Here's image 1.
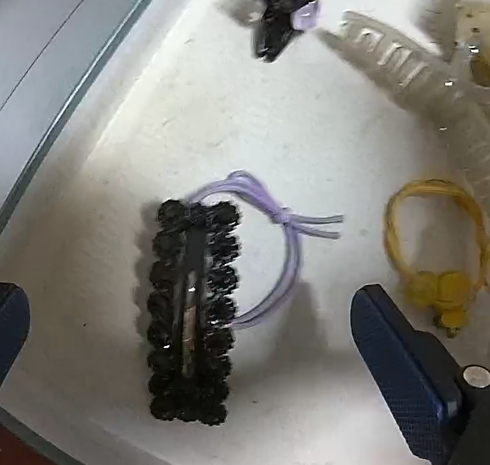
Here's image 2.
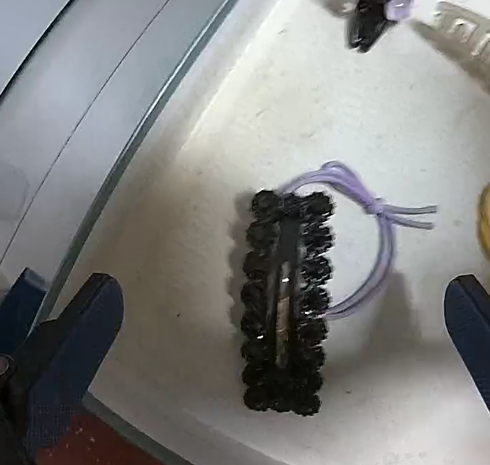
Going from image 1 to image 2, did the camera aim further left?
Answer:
Yes
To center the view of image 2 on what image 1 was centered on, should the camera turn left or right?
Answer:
Right
